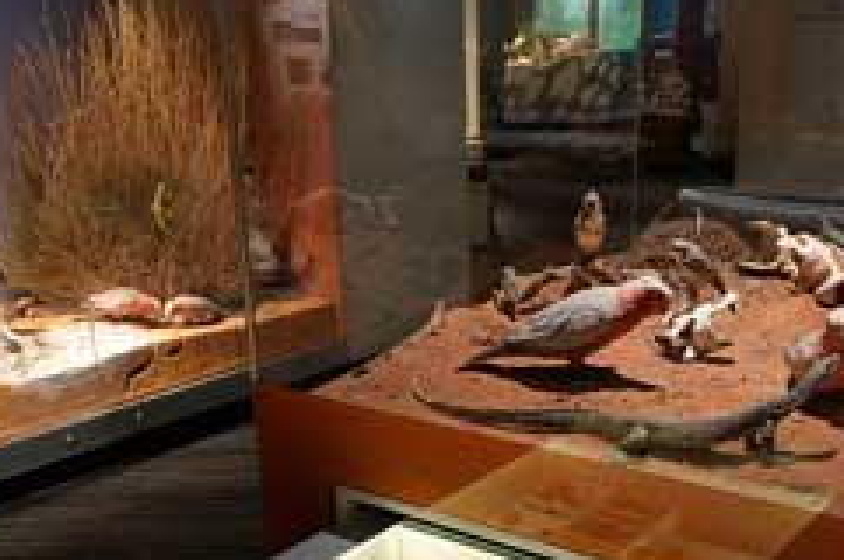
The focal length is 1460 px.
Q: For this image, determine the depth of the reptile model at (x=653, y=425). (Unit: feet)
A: 7.2 ft.
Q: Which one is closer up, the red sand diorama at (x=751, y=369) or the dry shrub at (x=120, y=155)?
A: The red sand diorama.
